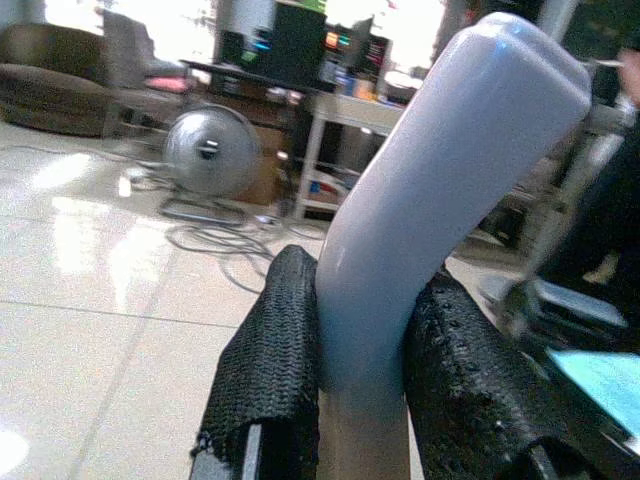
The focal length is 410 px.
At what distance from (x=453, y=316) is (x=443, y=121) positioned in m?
0.034

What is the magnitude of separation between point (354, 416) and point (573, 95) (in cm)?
7.1

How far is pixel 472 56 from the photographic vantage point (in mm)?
68

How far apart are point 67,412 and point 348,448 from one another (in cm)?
92.4

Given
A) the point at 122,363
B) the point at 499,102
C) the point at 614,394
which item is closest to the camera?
the point at 499,102

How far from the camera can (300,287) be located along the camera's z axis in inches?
3.15

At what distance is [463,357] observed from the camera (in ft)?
0.200

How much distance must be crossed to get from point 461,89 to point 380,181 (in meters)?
0.020

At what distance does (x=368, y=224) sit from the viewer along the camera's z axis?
0.242ft

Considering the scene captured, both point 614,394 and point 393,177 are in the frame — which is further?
point 614,394

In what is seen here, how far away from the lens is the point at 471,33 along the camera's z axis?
2.78 inches

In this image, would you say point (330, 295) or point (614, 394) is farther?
point (614, 394)

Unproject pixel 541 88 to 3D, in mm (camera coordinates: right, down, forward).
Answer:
(36, -24, 65)

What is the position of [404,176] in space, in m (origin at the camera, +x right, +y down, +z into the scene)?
(0.015, -0.010, 0.071)

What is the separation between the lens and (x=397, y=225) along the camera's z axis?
0.071 meters

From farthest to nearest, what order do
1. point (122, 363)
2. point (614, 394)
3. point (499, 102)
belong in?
point (122, 363) > point (614, 394) > point (499, 102)

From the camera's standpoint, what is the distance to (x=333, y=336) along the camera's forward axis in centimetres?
7.7

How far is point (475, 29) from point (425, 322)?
53mm

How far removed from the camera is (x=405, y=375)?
0.075 meters

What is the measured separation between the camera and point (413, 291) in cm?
7.3

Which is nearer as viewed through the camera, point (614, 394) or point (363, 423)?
point (363, 423)

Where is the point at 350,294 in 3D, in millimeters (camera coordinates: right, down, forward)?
(5, 11, 74)

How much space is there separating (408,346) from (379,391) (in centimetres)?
1.2
